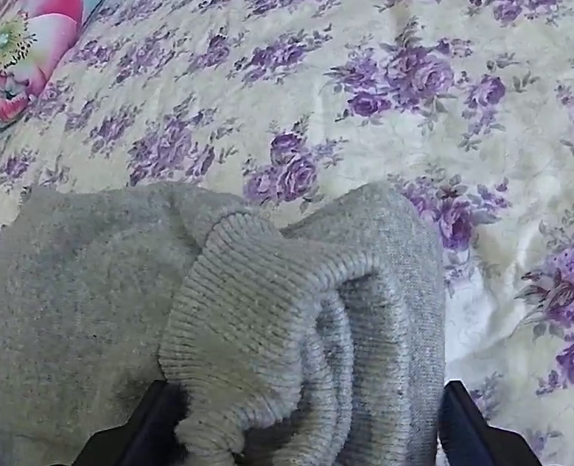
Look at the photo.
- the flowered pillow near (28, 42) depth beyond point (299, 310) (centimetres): 37
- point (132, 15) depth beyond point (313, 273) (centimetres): 41
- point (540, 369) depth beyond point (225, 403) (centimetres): 4
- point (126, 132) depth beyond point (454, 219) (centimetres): 17
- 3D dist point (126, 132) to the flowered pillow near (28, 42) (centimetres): 28
